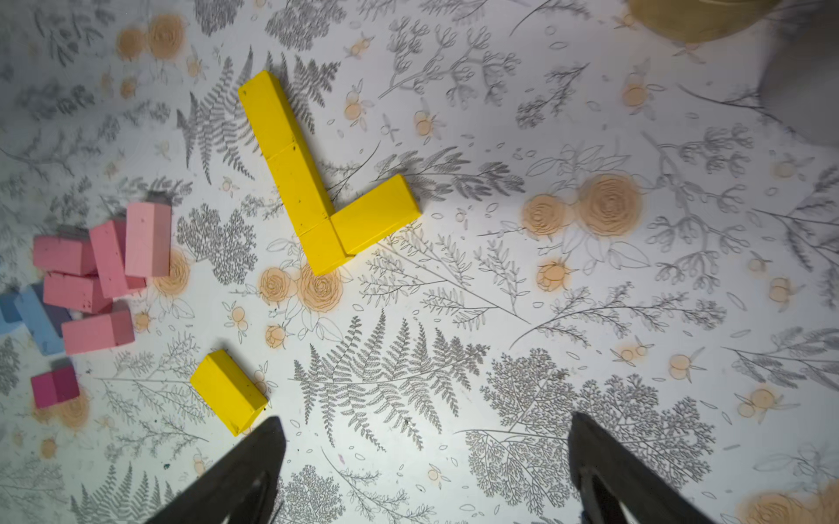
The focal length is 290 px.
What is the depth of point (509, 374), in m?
0.209
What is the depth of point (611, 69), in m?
0.193
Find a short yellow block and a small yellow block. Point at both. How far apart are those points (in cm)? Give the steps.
Short yellow block: pixel (321, 246), depth ≈ 22.0 cm
Small yellow block: pixel (231, 395), depth ≈ 24.0 cm
Gap in the image plane ≈ 13.8 cm
Depth gap = 24.0 − 22.0 = 2.0 cm
Straight-line distance = √(gap in the image plane² + depth gap²) = √(13.8² + 2.0²) = 13.9 cm
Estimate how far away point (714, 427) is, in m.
0.185
